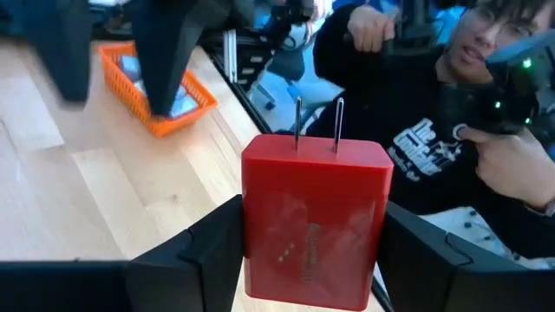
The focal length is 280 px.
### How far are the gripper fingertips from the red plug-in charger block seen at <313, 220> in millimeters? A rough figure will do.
20

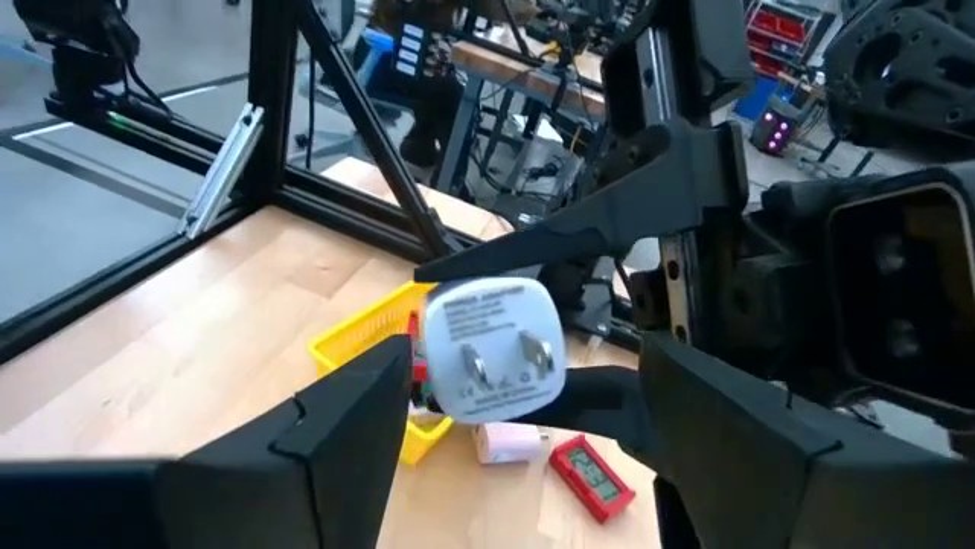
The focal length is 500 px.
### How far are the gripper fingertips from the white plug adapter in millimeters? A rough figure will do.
9

